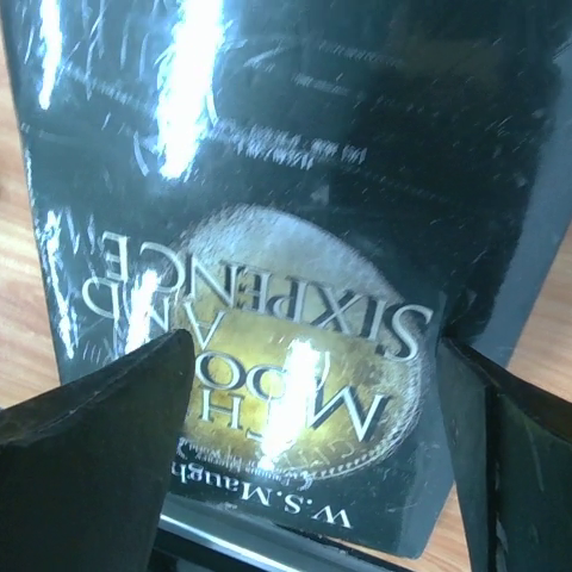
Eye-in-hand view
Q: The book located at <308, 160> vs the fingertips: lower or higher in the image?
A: higher
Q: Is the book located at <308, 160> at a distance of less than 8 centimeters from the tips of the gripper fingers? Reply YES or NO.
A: YES
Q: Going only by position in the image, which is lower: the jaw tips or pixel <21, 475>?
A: pixel <21, 475>
